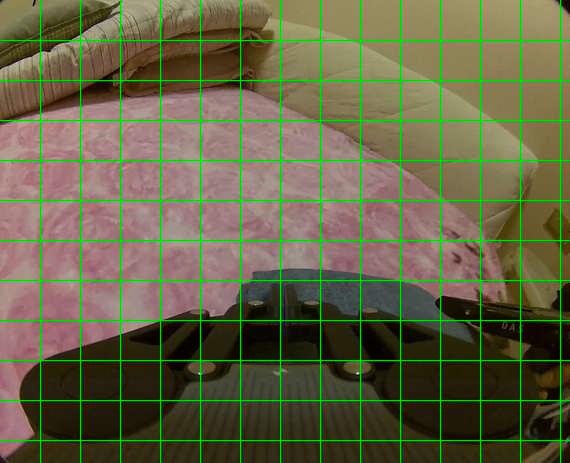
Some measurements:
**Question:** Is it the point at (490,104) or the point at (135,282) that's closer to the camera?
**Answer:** the point at (135,282)

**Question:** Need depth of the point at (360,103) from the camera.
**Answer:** 56.8 centimetres

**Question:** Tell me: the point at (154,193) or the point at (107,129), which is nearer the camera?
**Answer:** the point at (154,193)

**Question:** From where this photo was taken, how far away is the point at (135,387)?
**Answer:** 4.8 centimetres

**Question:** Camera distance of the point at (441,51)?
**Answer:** 51.7 centimetres

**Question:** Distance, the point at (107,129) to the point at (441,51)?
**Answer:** 82.0 centimetres

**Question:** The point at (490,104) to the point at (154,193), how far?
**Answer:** 81.9 centimetres

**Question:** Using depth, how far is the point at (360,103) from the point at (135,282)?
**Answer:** 60.4 centimetres

